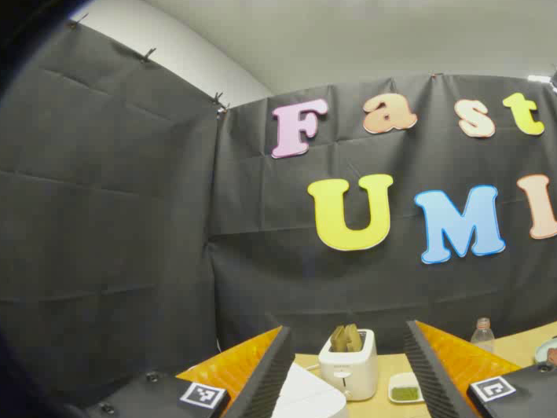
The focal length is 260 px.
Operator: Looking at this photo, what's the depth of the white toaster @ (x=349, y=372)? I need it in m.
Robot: I'd say 0.461 m.
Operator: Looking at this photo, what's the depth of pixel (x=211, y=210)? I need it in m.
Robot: I'd say 1.269 m.
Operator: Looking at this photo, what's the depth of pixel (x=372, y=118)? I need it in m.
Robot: I'd say 1.009 m.
